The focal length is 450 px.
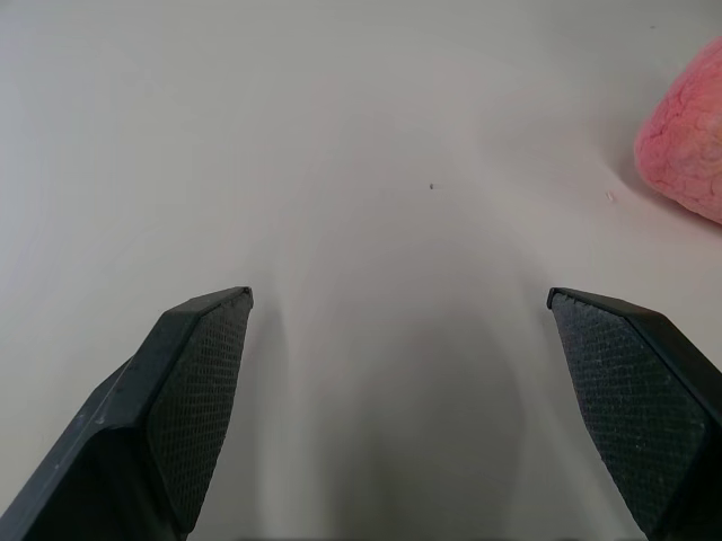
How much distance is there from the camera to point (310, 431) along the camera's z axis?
10.3 cm

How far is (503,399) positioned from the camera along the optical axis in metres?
0.11

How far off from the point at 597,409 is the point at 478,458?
0.03 m

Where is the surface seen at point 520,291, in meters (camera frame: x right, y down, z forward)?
(0.045, 0.006, 0.125)

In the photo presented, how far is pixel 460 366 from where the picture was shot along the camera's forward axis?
112 mm

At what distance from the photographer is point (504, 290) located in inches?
4.90

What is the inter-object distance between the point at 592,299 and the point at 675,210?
9.0 cm

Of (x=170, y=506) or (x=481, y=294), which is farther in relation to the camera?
(x=481, y=294)

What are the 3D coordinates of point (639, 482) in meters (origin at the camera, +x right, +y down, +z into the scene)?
(0.043, 0.033, 0.068)

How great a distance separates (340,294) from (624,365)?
0.07 metres

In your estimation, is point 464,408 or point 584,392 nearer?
point 584,392

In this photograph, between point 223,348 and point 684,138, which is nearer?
point 223,348

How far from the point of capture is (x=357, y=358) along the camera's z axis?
11.4 centimetres

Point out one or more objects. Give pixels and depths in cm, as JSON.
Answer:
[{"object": "pink fruit", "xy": [688, 140], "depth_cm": 12.9}]

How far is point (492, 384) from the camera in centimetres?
10.9

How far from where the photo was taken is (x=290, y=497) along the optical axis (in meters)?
0.10

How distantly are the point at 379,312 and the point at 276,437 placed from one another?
41 mm

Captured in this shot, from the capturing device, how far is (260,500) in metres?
0.09
